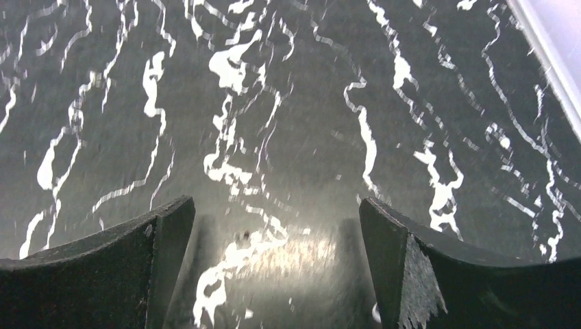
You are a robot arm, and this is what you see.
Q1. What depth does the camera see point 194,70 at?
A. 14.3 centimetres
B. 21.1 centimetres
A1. B.

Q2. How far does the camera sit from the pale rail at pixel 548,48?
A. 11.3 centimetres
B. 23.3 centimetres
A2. B.

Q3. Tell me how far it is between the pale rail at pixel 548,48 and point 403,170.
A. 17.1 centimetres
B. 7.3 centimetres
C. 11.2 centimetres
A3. A.

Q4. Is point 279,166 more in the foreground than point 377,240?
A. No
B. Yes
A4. A.

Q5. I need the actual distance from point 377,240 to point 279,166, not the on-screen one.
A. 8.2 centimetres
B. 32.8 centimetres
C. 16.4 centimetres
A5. A.

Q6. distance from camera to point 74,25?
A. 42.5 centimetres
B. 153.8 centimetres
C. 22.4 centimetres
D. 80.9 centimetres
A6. C.

